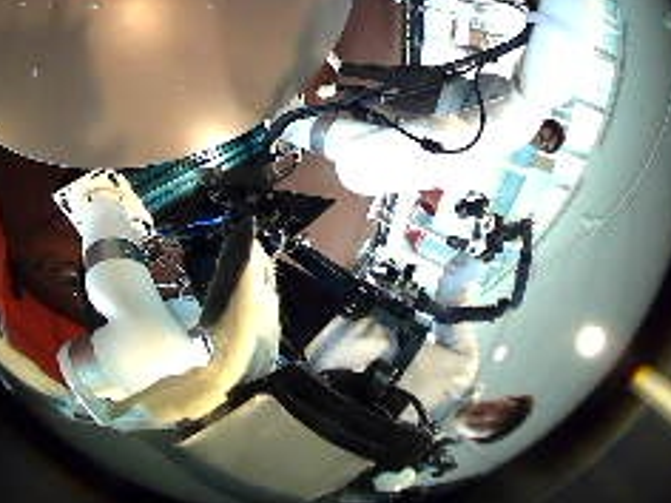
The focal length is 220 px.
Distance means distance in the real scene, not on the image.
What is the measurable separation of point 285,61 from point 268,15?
94mm

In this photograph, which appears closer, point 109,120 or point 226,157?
point 109,120

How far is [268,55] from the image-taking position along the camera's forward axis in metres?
0.238

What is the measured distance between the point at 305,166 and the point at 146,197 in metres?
1.581

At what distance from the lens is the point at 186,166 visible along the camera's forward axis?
0.336 metres

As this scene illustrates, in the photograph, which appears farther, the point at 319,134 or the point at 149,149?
the point at 319,134

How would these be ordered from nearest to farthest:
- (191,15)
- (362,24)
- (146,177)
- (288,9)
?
(191,15), (288,9), (146,177), (362,24)

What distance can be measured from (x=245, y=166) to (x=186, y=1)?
37.5cm

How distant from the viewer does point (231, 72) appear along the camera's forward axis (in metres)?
0.217

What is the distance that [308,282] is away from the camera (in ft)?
2.868

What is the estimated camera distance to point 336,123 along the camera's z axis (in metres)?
0.365

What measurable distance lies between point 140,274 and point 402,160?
38.2 centimetres

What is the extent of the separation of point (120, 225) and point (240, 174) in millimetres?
291

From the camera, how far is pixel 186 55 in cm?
15.1

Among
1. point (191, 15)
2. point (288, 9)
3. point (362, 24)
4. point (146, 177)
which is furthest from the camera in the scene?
point (362, 24)

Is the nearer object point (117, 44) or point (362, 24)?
point (117, 44)

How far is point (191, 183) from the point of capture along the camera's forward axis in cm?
36.9

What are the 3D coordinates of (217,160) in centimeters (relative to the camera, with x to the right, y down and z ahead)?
(-24.6, -16.7, 38.2)

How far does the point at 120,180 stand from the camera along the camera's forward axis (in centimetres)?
24.3

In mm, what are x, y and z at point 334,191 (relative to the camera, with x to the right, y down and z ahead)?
(-10, -668, 2471)

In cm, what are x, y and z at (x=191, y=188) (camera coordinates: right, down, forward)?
(-29.1, -9.9, 37.8)

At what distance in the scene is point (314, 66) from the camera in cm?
32.7

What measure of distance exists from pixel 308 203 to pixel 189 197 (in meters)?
0.273
